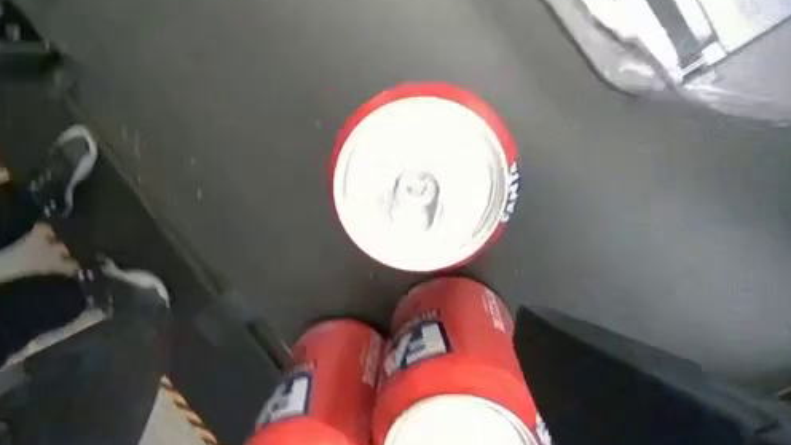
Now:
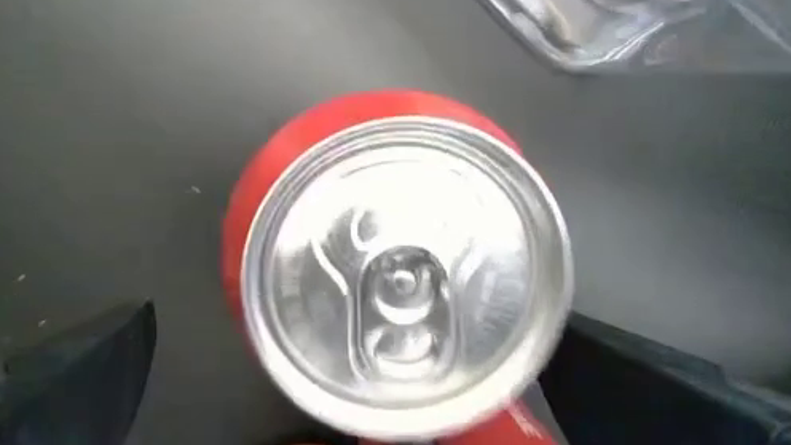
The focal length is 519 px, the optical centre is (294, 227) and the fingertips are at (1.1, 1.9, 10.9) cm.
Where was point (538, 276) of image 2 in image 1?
[494, 198]
